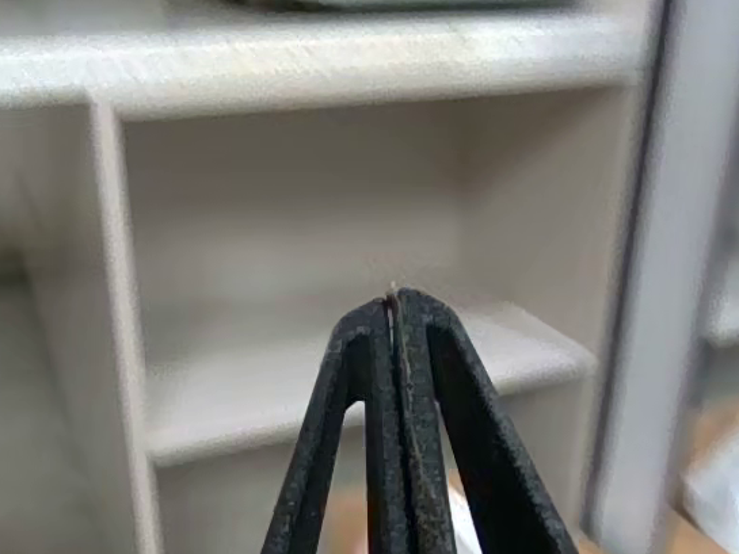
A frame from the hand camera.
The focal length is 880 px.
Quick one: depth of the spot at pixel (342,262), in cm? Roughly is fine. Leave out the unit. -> 123
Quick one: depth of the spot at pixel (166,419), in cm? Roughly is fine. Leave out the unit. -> 88
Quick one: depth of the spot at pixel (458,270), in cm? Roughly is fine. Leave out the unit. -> 130
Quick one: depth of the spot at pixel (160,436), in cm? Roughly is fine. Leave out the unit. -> 85
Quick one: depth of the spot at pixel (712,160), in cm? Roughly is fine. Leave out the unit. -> 91
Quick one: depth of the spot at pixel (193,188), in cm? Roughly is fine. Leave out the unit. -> 110
